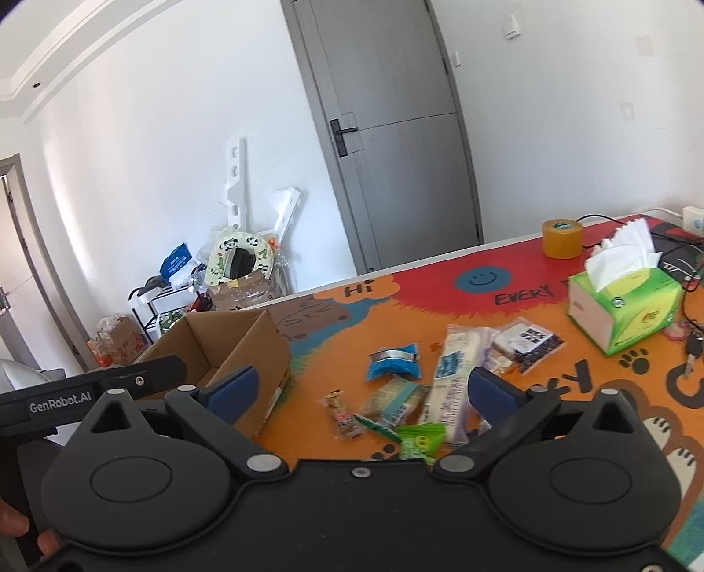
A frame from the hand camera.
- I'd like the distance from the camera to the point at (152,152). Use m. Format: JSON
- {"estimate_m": 1.688}
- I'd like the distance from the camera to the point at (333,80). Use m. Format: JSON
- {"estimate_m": 1.618}
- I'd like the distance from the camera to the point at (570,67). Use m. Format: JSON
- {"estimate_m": 0.672}
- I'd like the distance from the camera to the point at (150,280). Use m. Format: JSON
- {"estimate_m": 1.985}
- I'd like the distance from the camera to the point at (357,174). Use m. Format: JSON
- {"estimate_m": 1.872}
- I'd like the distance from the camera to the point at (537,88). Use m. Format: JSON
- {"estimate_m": 0.902}
